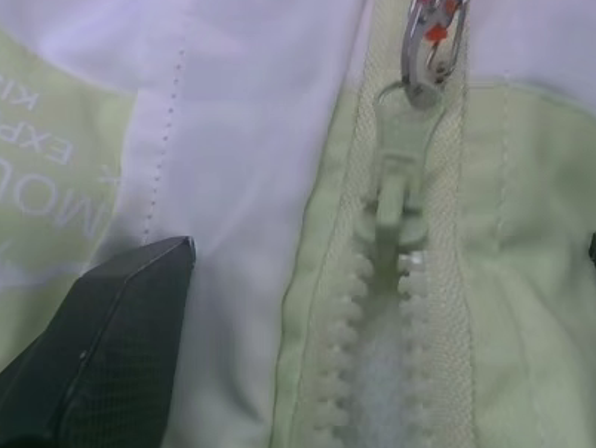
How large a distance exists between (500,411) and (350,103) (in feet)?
0.186

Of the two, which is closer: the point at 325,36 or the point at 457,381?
the point at 457,381

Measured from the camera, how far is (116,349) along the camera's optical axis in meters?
0.073

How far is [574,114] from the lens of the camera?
10.3 cm

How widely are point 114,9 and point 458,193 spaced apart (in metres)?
0.078

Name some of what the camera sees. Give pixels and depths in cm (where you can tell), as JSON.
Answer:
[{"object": "zipper slider", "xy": [401, 220], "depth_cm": 9.1}, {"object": "metal clip", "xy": [438, 3]}]

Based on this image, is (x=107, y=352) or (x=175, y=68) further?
(x=175, y=68)

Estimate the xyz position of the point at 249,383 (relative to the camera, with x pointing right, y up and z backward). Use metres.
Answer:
(-0.007, -0.024, -0.089)

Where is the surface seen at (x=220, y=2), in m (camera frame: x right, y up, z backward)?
(-0.015, 0.044, -0.115)

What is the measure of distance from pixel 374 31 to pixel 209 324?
6.0 centimetres

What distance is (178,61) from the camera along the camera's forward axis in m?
0.110

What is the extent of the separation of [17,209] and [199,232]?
2.8 cm

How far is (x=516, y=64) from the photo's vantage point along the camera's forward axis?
104 mm

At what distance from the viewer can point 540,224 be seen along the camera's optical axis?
0.307 feet

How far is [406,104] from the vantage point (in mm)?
99

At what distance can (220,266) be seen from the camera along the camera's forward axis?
0.098m

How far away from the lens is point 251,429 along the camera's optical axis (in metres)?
0.085
